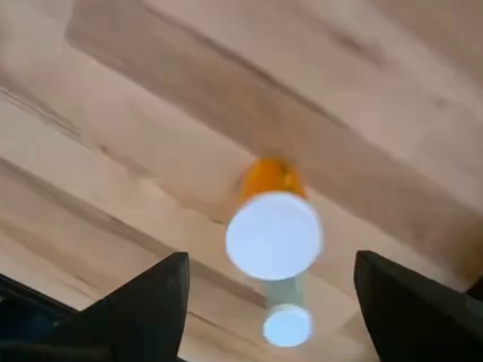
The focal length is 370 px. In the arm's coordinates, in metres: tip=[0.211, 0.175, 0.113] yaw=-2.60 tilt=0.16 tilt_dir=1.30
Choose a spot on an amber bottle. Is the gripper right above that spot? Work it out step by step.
Amber bottle: pixel (273, 230)
Going straight down, the gripper lands at: (285, 139)
Offset right in the picture ≈ -0.004 m
Offset up in the picture ≈ -0.023 m
Picture right, in the arm's axes = (cos(yaw), sin(yaw)) = (cos(-2.60), sin(-2.60)) = (-0.857, -0.516)
Picture up, in the arm's axes = (-sin(yaw), cos(yaw)) = (0.516, -0.857)
Move = offset right * picture right + offset up * picture up = -0.004 * (-0.857, -0.516) + (-0.023) * (0.516, -0.857) = (-0.008, 0.022) m
Target = tip + move = (0.211, 0.175) + (-0.008, 0.022) = (0.203, 0.197) m
Distance to move = sqrt((-0.008)^2 + 0.022^2) = 0.023 m
Lined up (within 0.02 m)? 0.023 >= 0.02, so no
